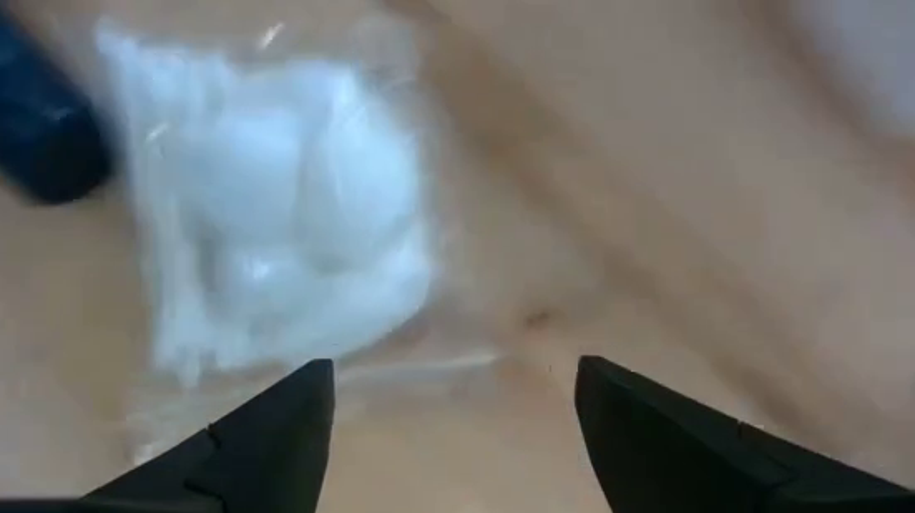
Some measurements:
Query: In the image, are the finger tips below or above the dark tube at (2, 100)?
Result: below
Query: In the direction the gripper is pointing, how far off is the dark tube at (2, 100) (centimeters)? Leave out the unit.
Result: 4
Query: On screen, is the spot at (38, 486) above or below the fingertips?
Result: below
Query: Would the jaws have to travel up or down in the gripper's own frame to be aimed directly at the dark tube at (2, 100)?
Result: up
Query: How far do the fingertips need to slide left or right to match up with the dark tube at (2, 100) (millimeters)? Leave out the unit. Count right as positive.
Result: -109
